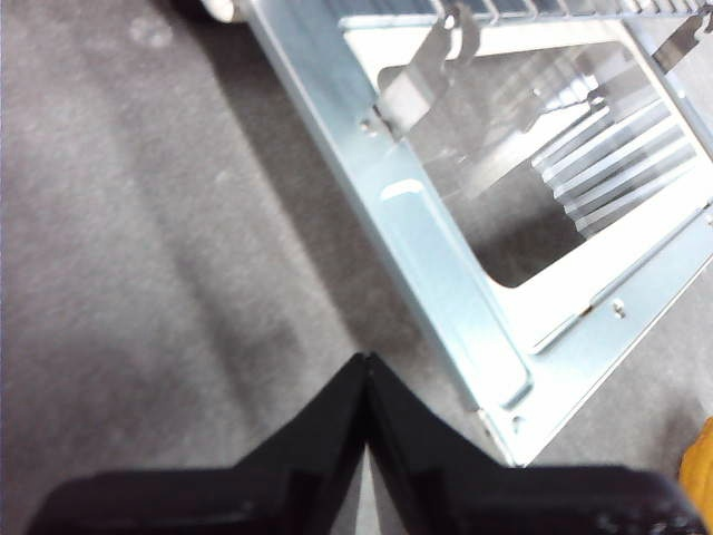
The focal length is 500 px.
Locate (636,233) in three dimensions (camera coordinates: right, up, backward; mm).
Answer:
(117, 15, -219)

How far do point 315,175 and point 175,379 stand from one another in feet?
0.321

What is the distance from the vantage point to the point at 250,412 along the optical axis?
16.0 cm

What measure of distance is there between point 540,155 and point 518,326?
0.177 meters

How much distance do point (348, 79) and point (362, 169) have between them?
3.3 centimetres

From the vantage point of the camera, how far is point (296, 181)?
20.2 centimetres

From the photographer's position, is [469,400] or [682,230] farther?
[682,230]

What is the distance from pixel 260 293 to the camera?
176 mm

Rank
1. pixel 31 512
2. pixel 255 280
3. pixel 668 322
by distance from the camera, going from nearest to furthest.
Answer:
pixel 31 512 < pixel 255 280 < pixel 668 322

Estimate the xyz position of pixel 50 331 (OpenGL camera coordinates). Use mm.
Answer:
(-86, -17, -139)

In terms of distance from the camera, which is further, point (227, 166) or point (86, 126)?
point (227, 166)

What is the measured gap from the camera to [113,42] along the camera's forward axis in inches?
7.10

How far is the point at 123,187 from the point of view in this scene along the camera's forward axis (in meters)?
0.164

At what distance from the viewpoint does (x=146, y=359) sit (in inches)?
5.89

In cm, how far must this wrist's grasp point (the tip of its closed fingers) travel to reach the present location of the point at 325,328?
6.4

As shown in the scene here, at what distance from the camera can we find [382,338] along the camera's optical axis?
0.643 ft

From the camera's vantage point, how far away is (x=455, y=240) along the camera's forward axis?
157mm

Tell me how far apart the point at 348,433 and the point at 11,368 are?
9.6 centimetres

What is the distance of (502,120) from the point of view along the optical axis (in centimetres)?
29.5

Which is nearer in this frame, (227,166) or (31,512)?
(31,512)

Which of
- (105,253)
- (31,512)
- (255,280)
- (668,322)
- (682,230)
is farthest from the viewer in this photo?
(668,322)

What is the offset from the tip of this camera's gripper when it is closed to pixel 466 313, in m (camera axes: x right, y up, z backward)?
(0.029, 0.016, -0.024)

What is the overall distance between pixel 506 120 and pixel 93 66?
0.705ft

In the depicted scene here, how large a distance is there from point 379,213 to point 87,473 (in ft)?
0.340

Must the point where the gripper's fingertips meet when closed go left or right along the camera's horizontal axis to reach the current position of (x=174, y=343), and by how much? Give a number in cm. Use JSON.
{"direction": "left", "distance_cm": 5.9}

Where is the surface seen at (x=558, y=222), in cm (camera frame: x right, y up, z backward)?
(11.0, 2.6, -28.7)

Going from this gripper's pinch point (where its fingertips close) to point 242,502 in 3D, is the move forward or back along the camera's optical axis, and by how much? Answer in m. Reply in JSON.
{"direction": "back", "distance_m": 0.070}
